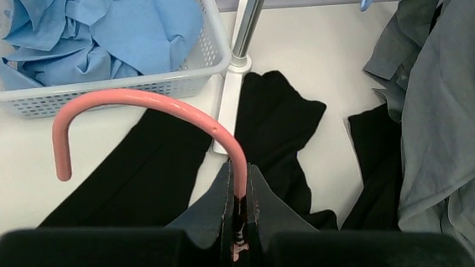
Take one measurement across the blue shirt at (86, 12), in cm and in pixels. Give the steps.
Real span ≈ 24.9 cm
Opposite edges: (11, 21), (196, 1)
Apparent span = √((196 - 11)² + (21 - 1)²) = 186 px
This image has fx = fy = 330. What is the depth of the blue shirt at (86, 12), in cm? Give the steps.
Depth = focal length · real span / apparent span = 330 · 24.9 / 186 = 44.2 cm
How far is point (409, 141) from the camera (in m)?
0.502
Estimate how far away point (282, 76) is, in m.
0.586
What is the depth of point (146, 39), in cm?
48.5
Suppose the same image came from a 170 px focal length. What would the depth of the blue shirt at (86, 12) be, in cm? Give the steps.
Depth = focal length · real span / apparent span = 170 · 24.9 / 186 = 22.8 cm
